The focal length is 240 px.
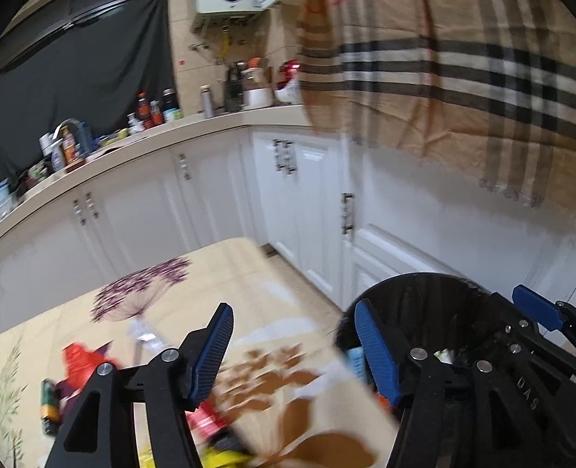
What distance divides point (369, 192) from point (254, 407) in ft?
1.650

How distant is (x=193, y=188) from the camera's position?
3.224 feet

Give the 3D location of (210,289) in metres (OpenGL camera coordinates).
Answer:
(-0.092, -0.065, -0.270)

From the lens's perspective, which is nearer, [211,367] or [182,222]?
[211,367]

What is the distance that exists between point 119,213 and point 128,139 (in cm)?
62.1

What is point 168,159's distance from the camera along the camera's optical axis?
0.870 metres

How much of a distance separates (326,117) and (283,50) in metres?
0.971

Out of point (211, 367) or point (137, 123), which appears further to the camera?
point (137, 123)

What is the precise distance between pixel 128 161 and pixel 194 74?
2.655 ft

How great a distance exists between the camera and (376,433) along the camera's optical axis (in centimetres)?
11.6

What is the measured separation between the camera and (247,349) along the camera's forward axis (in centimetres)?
19.5

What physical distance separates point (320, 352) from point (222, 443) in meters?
0.110

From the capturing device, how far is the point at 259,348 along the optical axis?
0.195 metres

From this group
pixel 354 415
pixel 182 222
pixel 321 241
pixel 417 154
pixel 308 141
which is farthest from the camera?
pixel 182 222

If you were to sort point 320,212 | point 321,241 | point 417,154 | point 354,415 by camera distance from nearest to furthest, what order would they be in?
point 354,415, point 417,154, point 320,212, point 321,241

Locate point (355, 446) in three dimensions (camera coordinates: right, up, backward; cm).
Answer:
(4.5, -14.4, -11.1)

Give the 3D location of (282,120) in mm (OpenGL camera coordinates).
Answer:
(-20, 358, -704)

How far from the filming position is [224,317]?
0.319 ft

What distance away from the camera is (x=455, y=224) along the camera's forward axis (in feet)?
1.187

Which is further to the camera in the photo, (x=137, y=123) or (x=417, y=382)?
(x=137, y=123)

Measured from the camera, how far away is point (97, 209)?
2.518ft

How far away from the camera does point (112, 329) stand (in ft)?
0.728

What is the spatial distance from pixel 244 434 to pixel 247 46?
176.7 cm
